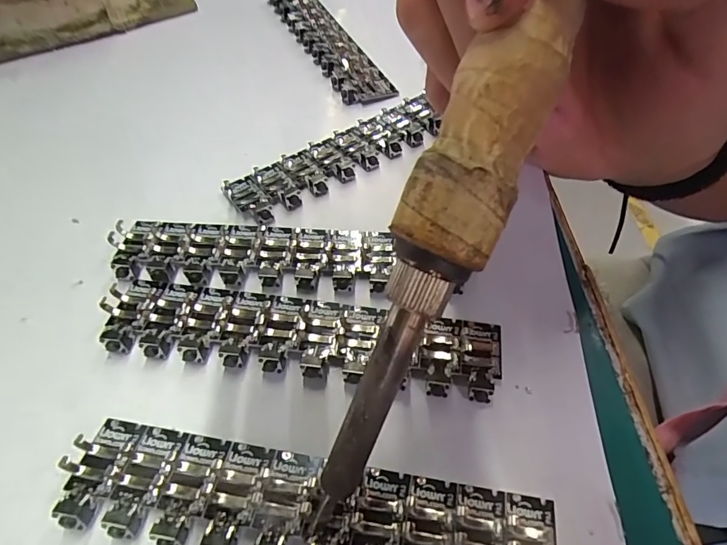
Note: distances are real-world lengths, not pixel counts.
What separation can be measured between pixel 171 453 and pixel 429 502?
0.06m

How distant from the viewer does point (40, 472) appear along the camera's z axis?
0.377ft

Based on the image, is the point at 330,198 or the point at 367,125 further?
the point at 367,125

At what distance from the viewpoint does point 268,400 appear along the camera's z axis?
0.402 feet

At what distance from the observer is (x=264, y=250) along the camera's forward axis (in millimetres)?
147

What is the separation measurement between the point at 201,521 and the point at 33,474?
1.74 inches

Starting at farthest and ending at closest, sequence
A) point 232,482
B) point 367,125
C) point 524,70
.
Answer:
point 367,125, point 232,482, point 524,70

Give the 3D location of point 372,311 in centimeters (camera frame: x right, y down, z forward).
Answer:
(0.3, 1.2, 13.5)

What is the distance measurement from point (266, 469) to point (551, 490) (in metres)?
0.07

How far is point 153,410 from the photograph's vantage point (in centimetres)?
12.3

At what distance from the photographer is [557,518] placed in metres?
0.10

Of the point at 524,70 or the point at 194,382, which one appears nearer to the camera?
the point at 524,70

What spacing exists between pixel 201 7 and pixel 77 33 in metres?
0.06

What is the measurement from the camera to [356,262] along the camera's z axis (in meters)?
0.14

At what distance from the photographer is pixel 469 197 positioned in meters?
0.08

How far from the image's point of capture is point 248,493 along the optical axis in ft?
0.35

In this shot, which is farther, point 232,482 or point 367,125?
point 367,125

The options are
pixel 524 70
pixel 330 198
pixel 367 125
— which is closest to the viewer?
pixel 524 70

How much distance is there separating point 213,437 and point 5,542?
0.05 m

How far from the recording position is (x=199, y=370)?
0.422 feet

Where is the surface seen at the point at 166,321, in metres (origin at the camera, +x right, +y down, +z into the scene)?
(-0.056, 0.014, 0.135)

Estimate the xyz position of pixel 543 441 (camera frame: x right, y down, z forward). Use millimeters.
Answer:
(46, 43, 114)
